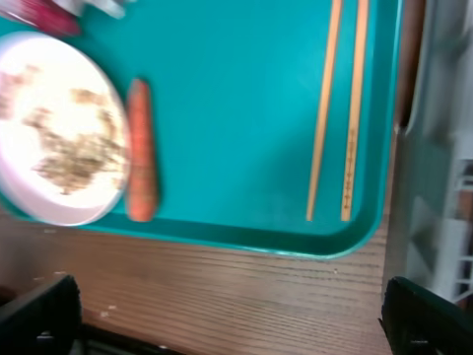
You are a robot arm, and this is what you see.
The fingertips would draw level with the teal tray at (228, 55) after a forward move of 20.6 cm.
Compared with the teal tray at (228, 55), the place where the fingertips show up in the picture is lower.
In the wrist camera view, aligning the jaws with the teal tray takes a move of 0.4 cm to the left and 5.2 cm up.
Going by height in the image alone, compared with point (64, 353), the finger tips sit higher.
